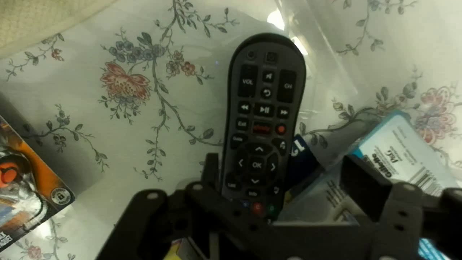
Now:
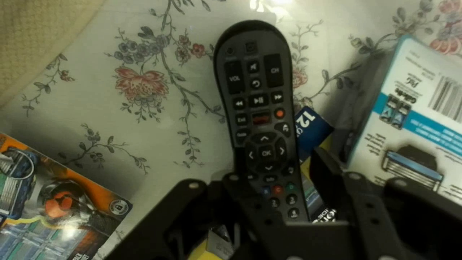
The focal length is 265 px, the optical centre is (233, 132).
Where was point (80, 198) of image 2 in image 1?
[24, 175]
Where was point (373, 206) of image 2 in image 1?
on the gripper
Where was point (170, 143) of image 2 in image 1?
[135, 148]
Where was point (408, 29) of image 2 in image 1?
[388, 109]
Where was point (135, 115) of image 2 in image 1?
[111, 111]
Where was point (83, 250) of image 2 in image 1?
[9, 230]
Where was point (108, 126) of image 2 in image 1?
[81, 113]
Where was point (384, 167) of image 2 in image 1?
hidden
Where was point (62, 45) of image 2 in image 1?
[64, 26]
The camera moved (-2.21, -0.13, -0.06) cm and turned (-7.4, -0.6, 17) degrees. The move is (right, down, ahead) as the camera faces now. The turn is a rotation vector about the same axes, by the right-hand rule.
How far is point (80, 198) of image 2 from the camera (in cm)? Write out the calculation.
In image 1: (24, 175)
Lens distortion: small
Without the rotation = (24, 175) rotated by (7.4, 0.6, -17) degrees = (50, 197)
Disparity in x = 50 - 80 = -30 px
Pixels from centre = 50 - 233 = -183 px
Depth = (focal length * move right - pixels from centre * move ahead) / disparity = (265 * (-2.21) - (-183) * (-0.06)) / (-30) = (-585.65 - 10.98) / (-30) = -596.63 / (-30) = 19.9 cm
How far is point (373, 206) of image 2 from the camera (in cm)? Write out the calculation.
In image 1: it moves with the camera, so can't triangulate
Depth by eye ≈ 9.6 cm
